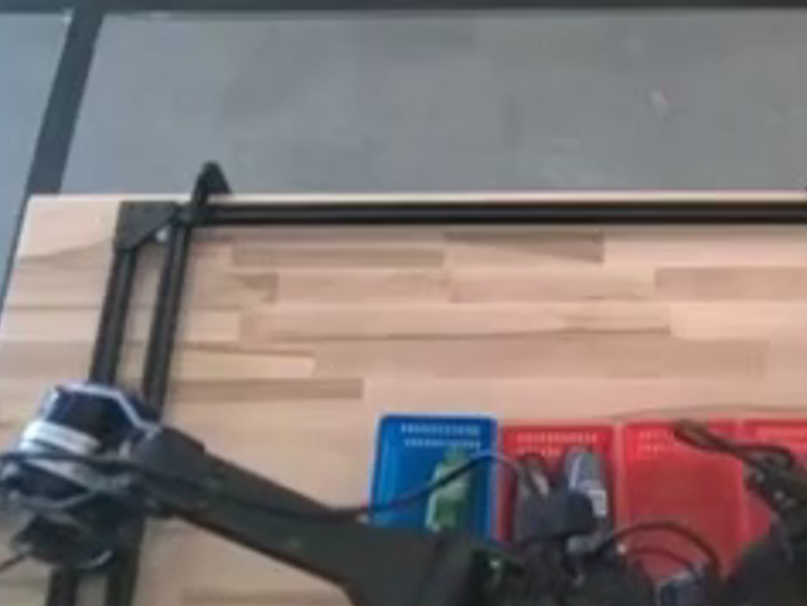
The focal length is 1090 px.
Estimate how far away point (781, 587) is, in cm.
73.6
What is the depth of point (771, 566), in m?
0.74
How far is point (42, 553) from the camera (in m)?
0.91
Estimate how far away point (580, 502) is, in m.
0.82
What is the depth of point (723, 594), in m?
0.81
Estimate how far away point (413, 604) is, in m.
0.67
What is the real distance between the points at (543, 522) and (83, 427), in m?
0.34
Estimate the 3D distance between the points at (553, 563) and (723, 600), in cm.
13.1
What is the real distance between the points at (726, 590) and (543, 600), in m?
0.17
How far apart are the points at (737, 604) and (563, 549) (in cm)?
13.6
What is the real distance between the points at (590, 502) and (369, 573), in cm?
21.7
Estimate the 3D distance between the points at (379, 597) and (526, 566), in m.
0.10
